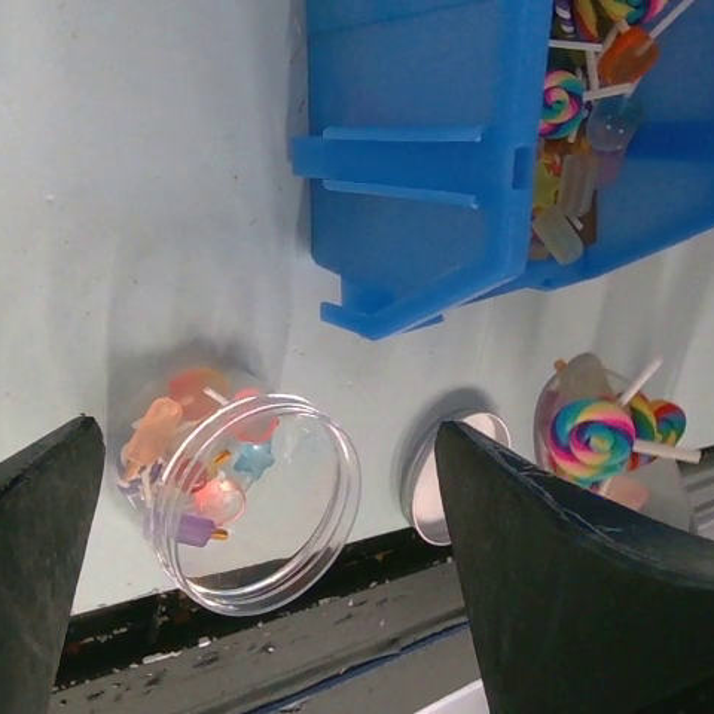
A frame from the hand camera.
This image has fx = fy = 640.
Q1. Camera view: the lid seen at column 421, row 491 left or right of the gripper? Tell me briefly.
A1. Right!

Q2. Do you know how far the fingertips are from the blue bin seen at column 417, row 152? Tell me briefly.
A2. 109 millimeters.

Q3. Tell the distance of the fingers tips to the jar seen at column 237, row 479. Tell me briefly.
A3. 139 millimeters, roughly.

